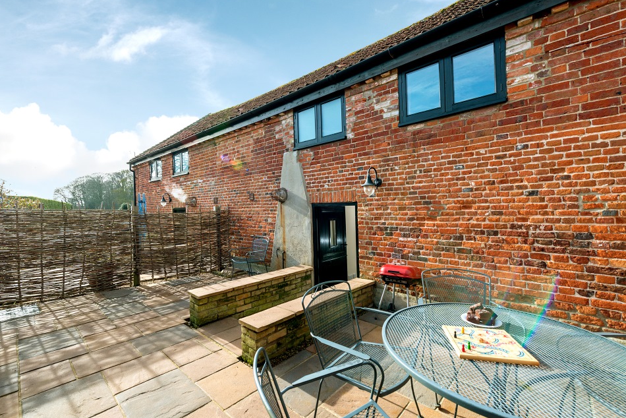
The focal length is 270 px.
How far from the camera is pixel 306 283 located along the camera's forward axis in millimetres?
5464

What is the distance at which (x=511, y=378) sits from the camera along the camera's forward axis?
1.39m

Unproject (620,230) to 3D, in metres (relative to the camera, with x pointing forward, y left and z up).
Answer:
(2.68, -3.21, -0.22)

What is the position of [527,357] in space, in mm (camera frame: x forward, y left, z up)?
(1508, -1240, -854)

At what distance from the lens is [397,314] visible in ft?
7.42

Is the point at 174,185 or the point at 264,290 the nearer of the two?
the point at 264,290

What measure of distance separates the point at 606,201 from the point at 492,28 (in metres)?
2.51

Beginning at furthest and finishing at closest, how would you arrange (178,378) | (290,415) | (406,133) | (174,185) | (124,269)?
(174,185) → (124,269) → (406,133) → (178,378) → (290,415)

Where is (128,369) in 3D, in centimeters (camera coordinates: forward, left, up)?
(305, 203, -177)

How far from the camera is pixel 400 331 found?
6.28 ft

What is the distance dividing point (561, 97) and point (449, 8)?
8.79ft

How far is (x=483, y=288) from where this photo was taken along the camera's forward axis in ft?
11.5

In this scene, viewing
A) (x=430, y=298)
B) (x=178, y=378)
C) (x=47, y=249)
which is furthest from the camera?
(x=47, y=249)

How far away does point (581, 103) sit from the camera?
113 inches

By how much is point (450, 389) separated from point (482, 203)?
2.93 metres

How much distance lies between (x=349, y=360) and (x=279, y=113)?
220 inches

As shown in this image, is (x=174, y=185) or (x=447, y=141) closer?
(x=447, y=141)

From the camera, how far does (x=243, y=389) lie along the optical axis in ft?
8.69

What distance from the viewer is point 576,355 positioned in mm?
1588

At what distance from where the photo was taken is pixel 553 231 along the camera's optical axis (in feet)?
10.0

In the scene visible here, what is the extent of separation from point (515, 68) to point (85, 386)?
6.05m

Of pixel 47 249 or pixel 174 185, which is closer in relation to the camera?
pixel 47 249

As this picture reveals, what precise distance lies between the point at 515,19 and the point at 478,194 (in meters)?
2.23
